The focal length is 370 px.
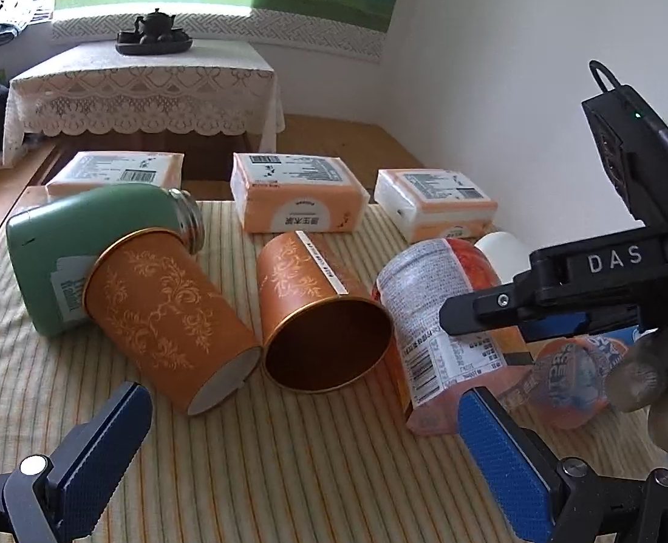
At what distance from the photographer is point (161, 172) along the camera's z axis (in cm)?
27.9

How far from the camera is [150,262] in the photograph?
17.0 cm

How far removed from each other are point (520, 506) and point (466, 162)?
132.6cm

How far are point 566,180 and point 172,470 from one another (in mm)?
1066

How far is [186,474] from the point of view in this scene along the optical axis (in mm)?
155

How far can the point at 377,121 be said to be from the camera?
1.750 meters

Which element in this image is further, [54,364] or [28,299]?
[54,364]

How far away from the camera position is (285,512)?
0.154 metres

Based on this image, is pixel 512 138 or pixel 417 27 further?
pixel 417 27

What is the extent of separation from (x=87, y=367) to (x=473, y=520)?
24.1cm

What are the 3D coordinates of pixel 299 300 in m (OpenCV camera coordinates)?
(-0.017, 0.014, 0.185)

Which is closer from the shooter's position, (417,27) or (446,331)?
(446,331)

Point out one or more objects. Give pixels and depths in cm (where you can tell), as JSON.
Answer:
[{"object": "lace-covered low table", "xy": [146, 98]}, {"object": "green flask", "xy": [91, 256], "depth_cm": 16.5}]

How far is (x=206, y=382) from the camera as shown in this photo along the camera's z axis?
6.21 inches

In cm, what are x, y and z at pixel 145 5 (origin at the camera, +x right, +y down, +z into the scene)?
(-72.1, -106.5, 106.2)

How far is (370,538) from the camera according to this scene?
152 millimetres

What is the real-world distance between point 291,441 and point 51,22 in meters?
1.716

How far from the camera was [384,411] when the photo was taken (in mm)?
215
